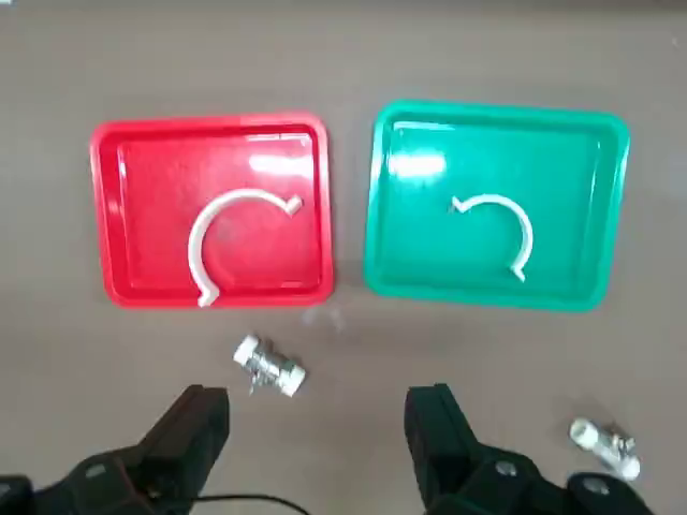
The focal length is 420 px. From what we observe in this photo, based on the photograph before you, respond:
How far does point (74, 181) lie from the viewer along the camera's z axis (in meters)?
0.605

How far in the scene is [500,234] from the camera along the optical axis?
582 mm

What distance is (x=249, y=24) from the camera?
1.839 ft

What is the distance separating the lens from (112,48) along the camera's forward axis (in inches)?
22.62

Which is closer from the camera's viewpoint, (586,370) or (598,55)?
(598,55)

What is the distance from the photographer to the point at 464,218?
582 mm

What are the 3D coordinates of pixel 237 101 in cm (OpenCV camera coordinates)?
(-15.2, -22.4, 57.6)

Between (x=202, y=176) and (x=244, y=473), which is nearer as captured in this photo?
(x=202, y=176)

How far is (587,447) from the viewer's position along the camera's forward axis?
59.3 centimetres

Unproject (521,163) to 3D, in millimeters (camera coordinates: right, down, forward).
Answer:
(239, -135, 568)

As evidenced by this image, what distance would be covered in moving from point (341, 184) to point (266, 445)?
1.376 ft

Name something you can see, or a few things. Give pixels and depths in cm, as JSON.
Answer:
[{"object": "larger clamp", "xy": [199, 252], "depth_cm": 60.5}, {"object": "smaller clamp", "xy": [524, 232], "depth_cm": 56.9}]

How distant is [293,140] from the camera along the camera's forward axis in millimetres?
580

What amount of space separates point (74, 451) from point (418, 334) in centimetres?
58.3

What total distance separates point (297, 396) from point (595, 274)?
45.9 cm

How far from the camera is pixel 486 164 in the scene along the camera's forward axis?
1.872ft

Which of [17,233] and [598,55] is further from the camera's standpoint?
[17,233]

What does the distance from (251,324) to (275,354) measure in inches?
2.28
